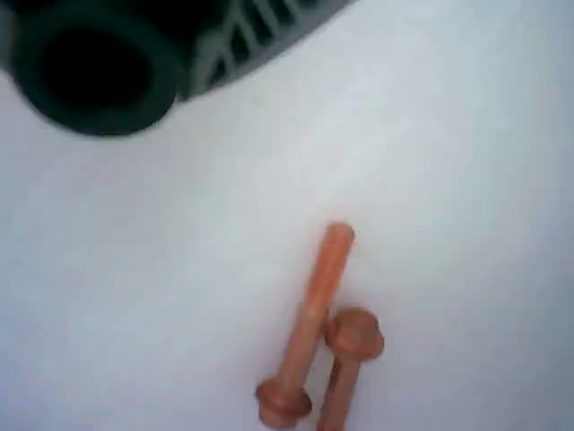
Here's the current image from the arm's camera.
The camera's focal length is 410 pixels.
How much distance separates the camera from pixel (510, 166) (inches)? About 3.4 in
